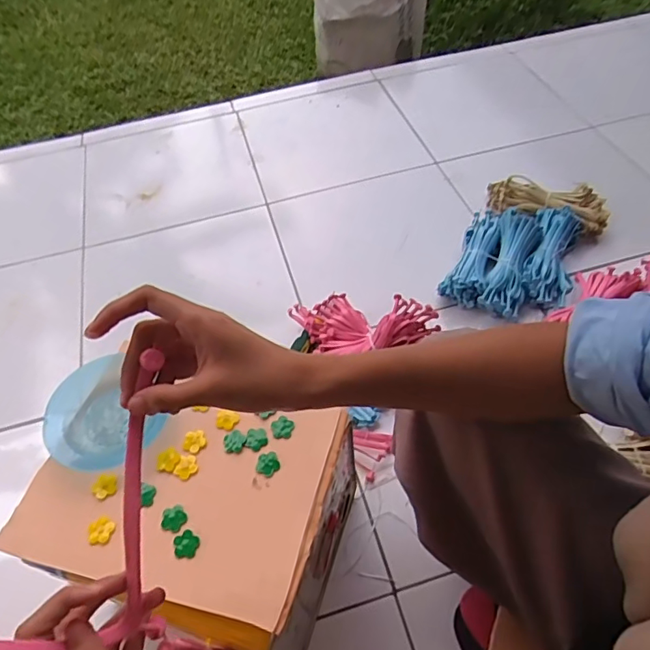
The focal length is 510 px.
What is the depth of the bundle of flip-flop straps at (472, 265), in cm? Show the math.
Edge pixels: (495, 213), (454, 302)
Actual size ≈ 18.0 cm
Apparent size = √((495 - 454)² + (302 - 213)²) = 98 px
Depth = focal length · actual size / apparent size = 510 · 18.0 / 98 = 93.7 cm
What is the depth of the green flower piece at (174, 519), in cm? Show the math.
Edge pixels: (174, 506), (174, 533)
Actual size ≈ 2.6 cm
Apparent size = 533 - 506 = 27 px
Depth = focal length · actual size / apparent size = 510 · 2.6 / 27 = 49.1 cm
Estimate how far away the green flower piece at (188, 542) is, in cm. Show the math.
Edge pixels: (187, 529), (187, 559)
Actual size ≈ 2.7 cm
Apparent size = 559 - 529 = 30 px
Depth = focal length · actual size / apparent size = 510 · 2.7 / 30 = 45.9 cm
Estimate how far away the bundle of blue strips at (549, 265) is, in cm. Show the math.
Edge pixels: (561, 208), (543, 310)
Actual size ≈ 18.7 cm
Apparent size = √((561 - 543)² + (310 - 208)²) = 104 px
Depth = focal length · actual size / apparent size = 510 · 18.7 / 104 = 91.7 cm
